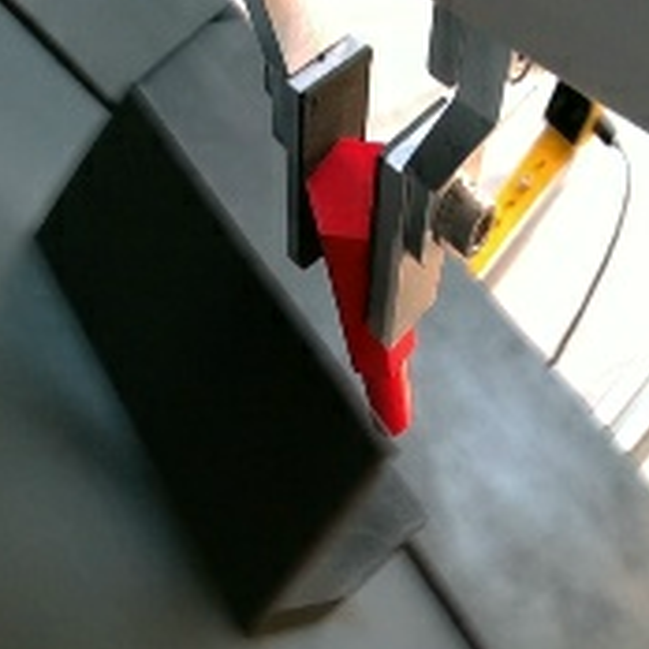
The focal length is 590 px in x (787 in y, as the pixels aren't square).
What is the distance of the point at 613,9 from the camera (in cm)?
6.3

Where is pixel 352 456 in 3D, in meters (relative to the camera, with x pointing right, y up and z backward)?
(0.006, -0.023, -0.132)

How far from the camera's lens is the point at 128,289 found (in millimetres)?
166

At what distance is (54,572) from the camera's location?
95 mm

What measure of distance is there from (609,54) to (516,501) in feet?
1.157

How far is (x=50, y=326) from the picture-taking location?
0.508ft

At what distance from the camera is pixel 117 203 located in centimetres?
17.4

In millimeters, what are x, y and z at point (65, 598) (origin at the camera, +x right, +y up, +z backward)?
(-43, -34, -94)

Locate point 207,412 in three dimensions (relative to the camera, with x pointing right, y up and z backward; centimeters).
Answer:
(-3.0, -1.7, -14.9)

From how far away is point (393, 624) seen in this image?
0.235 m

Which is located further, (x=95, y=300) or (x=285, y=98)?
(x=95, y=300)

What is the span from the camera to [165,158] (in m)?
0.171

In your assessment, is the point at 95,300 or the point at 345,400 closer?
the point at 345,400

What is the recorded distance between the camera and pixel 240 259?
15.4 centimetres

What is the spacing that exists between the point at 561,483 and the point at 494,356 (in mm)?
91

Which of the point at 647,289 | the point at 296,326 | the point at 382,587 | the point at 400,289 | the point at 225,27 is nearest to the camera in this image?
the point at 400,289

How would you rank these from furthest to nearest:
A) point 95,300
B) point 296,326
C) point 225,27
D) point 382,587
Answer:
point 225,27 > point 382,587 > point 95,300 > point 296,326

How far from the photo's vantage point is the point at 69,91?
410 millimetres

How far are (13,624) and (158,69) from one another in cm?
53.7

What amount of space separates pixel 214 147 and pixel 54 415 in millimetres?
413

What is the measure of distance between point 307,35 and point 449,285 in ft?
1.275

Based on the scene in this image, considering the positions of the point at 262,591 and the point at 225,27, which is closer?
the point at 262,591

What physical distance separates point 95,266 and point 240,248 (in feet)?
0.159
